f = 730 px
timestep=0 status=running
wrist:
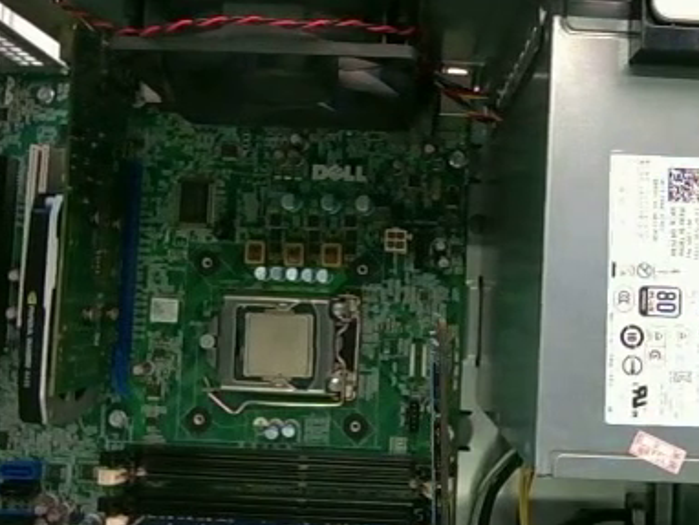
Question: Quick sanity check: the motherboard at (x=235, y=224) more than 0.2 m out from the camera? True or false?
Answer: true

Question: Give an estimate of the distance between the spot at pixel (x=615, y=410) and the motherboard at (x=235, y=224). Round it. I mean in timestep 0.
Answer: Around 0.21 m.

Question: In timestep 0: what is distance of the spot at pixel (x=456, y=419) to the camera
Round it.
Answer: Around 0.35 m.

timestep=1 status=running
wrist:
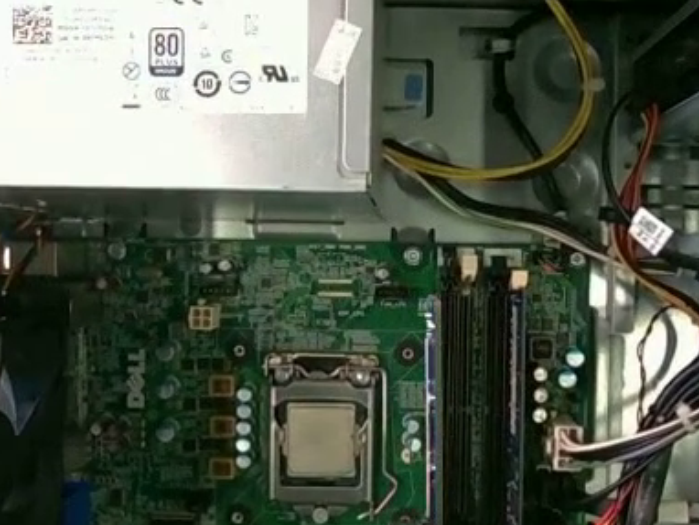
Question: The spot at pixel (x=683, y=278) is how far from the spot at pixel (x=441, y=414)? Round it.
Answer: That's roughly 0.12 m.

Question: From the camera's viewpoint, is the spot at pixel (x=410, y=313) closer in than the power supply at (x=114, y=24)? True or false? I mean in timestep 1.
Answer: false

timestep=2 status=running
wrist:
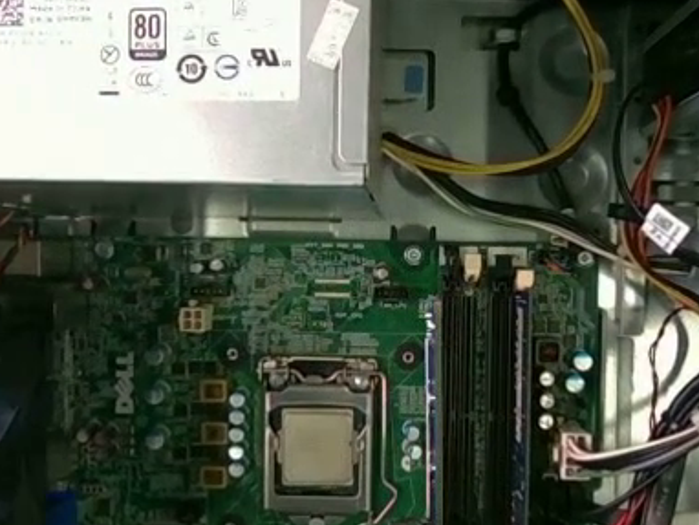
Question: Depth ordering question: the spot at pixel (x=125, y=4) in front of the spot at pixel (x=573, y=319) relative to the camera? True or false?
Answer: true

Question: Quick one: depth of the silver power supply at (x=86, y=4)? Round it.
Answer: Somewhere near 0.17 m.

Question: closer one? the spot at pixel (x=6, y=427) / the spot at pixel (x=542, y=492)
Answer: Pretty sure it's the spot at pixel (x=6, y=427).

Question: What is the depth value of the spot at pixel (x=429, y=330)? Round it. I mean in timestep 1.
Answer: Close to 0.32 m.

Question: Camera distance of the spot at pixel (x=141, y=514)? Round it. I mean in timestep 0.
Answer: It's 0.34 m away.

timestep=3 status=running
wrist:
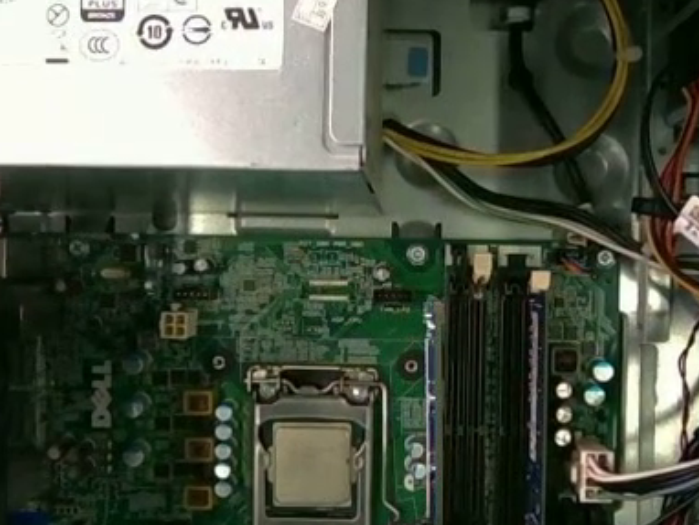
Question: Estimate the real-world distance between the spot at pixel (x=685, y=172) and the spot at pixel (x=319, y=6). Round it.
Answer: ~0.20 m

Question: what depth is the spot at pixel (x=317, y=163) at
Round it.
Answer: It's about 0.14 m away.

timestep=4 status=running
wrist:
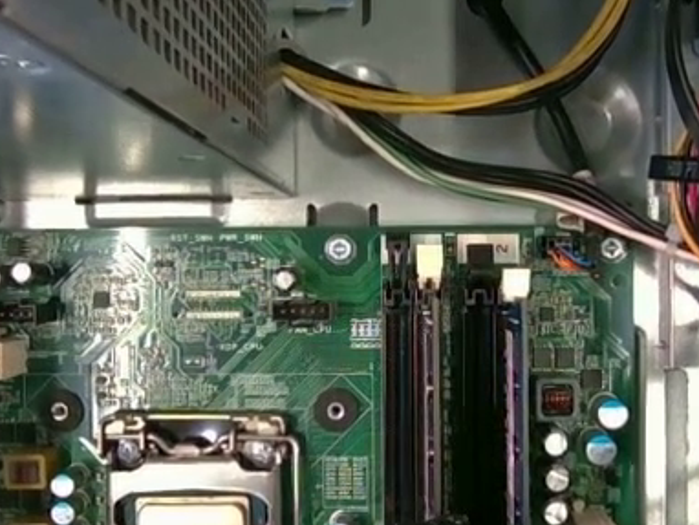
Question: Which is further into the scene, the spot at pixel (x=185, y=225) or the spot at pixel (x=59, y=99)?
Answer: The spot at pixel (x=185, y=225) is the more distant one.

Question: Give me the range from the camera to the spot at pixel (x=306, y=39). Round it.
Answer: 0.21 m, roughly.

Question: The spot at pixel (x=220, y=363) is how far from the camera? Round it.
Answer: Close to 0.20 m.

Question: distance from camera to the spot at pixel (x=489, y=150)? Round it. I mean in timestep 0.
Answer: The spot at pixel (x=489, y=150) sits about 0.35 m away.

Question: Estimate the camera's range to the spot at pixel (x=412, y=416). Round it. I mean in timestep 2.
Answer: About 0.31 m from the camera.

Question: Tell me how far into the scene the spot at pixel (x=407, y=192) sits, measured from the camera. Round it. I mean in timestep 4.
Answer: That's 0.20 m.

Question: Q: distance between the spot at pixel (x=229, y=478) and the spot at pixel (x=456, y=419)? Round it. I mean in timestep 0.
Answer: Estimated: 0.11 m.

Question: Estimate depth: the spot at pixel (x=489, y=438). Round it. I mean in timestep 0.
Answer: Approximately 0.35 m.

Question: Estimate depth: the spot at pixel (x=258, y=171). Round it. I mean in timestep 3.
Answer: I'd estimate 0.14 m.

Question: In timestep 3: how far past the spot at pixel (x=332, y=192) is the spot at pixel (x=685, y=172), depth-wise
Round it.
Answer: Close to 0.08 m.

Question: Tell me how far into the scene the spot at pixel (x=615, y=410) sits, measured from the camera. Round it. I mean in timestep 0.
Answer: Somewhere near 0.20 m.

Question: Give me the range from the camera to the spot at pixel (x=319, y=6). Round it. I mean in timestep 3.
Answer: 0.14 m, roughly.

